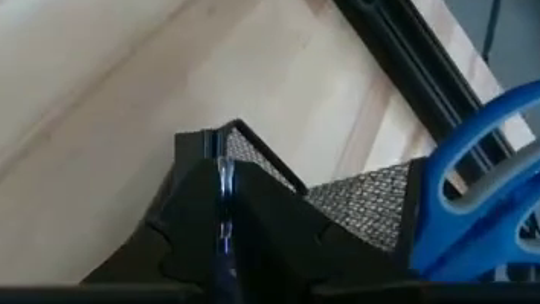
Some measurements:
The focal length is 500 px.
In camera coordinates, the surface at 261,97 has a depth of 30.2 cm.
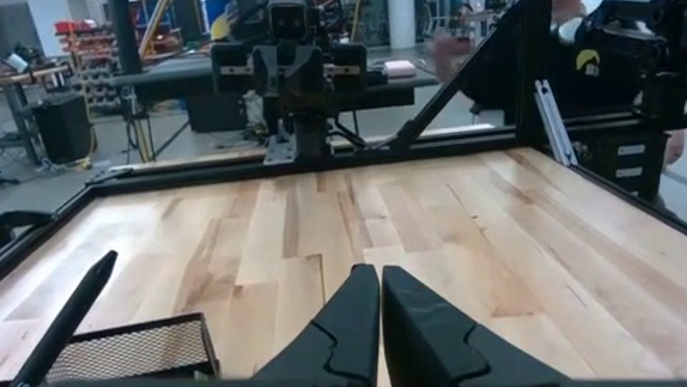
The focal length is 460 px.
In camera coordinates, the surface at 245,328 has a depth of 36.0 cm.
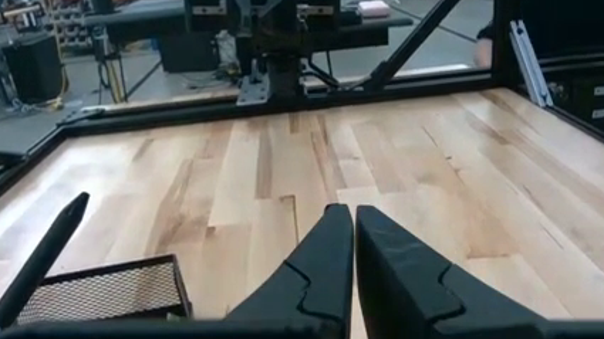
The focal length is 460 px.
In camera coordinates, the surface at 400,236 has a depth of 8.6 cm.
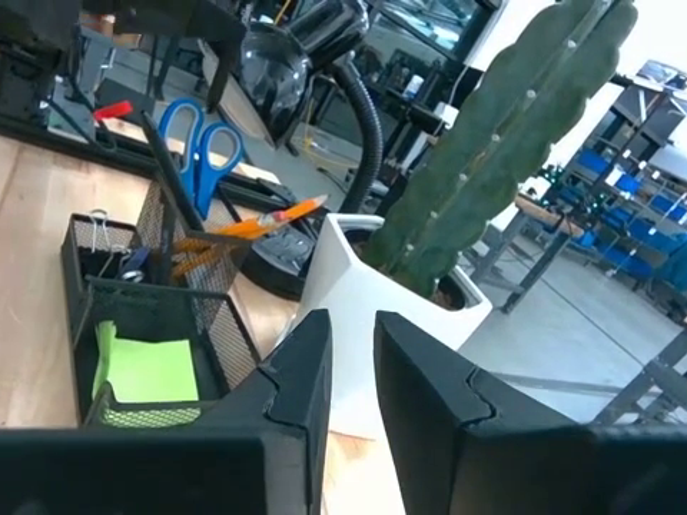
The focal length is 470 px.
In camera coordinates, the surface at 226,388 has a depth of 33.5 cm.
